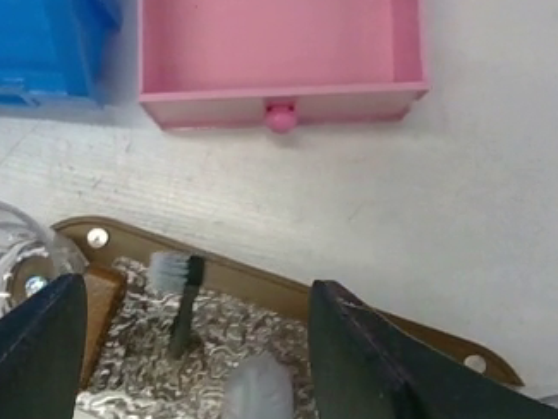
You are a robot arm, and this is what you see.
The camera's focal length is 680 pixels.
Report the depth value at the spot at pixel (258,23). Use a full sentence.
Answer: The camera is separated from the spot at pixel (258,23) by 42.2 cm.
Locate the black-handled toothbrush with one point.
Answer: (184,316)
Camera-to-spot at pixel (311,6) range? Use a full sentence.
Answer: The range from the camera to the spot at pixel (311,6) is 42.3 cm.
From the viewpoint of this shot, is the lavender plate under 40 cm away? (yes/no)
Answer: This image doesn't seem to have a lavender plate in it.
